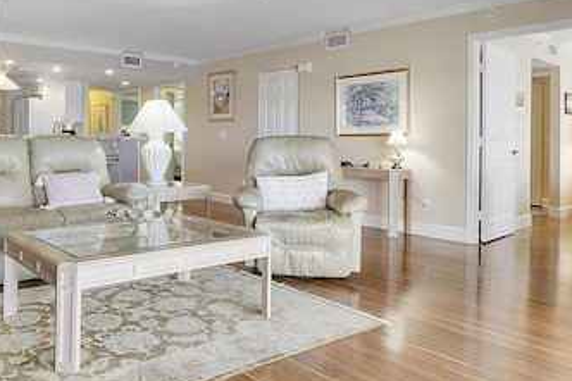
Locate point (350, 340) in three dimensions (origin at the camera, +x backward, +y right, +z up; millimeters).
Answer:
(-2714, 294, -737)

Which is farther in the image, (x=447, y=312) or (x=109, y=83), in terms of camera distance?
(x=109, y=83)

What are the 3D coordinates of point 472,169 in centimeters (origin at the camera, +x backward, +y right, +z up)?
(-534, 180, 25)

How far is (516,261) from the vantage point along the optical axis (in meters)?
4.80

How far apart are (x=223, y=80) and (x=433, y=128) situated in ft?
11.2

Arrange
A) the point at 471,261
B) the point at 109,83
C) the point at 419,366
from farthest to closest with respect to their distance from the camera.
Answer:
the point at 109,83, the point at 471,261, the point at 419,366

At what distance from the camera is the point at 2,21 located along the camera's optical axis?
16.1ft

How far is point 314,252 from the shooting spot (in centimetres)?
364

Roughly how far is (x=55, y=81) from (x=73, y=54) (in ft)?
7.61

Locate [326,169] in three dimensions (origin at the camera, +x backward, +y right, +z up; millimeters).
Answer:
(-4159, 302, 191)

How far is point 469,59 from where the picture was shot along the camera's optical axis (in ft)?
17.1

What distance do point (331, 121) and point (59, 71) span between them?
423cm

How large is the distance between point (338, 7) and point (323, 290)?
9.75 ft

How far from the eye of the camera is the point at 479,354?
8.84ft

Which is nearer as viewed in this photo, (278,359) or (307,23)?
(278,359)

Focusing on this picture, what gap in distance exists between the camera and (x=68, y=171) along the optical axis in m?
3.72

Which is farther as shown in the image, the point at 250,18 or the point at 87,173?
the point at 250,18

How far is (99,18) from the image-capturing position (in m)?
4.93

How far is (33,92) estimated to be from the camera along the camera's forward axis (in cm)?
858

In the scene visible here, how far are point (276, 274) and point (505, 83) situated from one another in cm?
362

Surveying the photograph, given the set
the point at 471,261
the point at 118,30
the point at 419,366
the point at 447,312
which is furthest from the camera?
the point at 118,30

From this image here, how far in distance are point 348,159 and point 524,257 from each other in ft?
6.88

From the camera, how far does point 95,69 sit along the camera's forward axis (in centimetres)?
681
